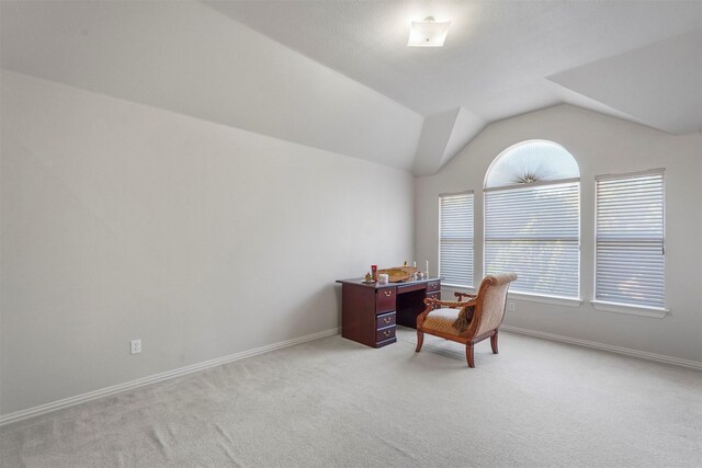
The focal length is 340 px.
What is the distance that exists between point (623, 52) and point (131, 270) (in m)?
4.58

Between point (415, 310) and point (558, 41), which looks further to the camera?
point (415, 310)

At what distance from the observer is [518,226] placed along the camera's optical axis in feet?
15.4

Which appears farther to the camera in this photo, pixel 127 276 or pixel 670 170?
pixel 670 170

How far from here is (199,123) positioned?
329 cm

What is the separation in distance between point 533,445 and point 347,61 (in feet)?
10.9

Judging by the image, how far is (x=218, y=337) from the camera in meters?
3.41

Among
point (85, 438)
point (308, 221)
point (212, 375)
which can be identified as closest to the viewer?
point (85, 438)

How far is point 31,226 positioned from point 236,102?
1.92 meters

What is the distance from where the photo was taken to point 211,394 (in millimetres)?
2766

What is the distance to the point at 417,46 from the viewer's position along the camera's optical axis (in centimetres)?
274

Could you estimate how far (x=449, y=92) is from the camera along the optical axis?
383 cm

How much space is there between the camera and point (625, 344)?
3.75 m

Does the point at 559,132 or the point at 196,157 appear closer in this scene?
the point at 196,157

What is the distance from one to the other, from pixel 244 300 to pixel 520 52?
3532 millimetres

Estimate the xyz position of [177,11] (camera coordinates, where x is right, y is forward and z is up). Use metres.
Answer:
(-1.25, 2.43, 1.60)

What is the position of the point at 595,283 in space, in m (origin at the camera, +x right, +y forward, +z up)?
(2.88, 4.00, -0.58)

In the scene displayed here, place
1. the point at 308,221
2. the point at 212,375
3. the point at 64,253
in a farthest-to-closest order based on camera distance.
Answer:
the point at 308,221, the point at 212,375, the point at 64,253

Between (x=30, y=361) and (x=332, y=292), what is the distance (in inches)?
115

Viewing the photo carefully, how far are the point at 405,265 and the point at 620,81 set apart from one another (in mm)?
3065

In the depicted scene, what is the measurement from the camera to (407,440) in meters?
2.15

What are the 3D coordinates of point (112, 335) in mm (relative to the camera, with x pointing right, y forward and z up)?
(-1962, 2785, -839)

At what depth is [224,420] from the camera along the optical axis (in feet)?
7.76
